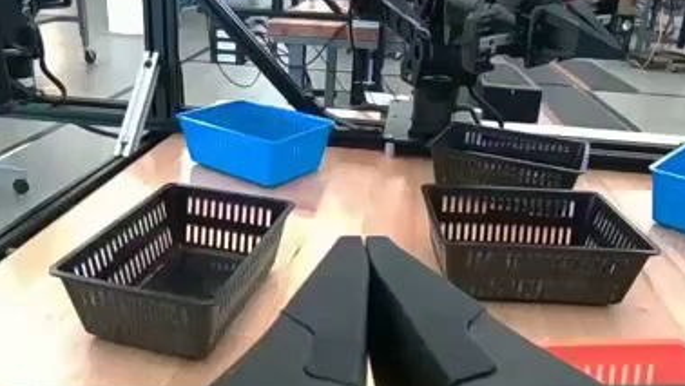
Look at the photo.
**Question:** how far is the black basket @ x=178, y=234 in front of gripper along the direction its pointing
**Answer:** About 361mm

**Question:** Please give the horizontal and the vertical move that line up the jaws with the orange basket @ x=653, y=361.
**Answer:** Right by 171mm; down by 153mm

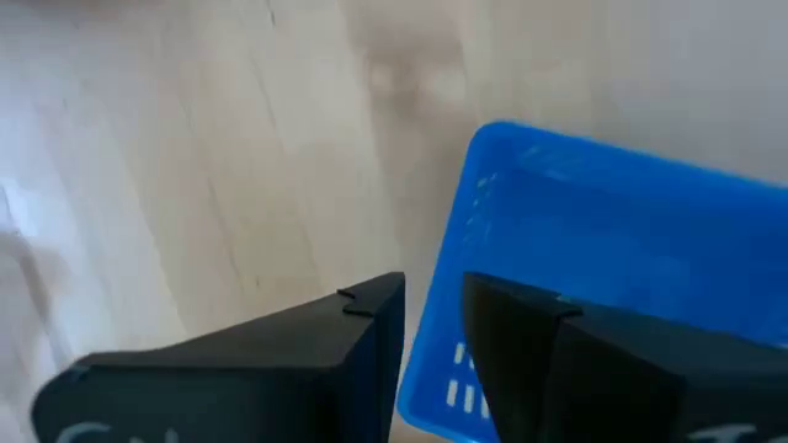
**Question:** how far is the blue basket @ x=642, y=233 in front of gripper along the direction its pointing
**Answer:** About 56mm

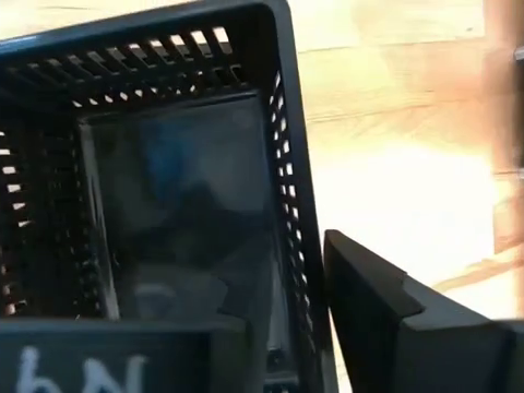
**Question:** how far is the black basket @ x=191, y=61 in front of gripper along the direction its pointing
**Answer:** About 53mm

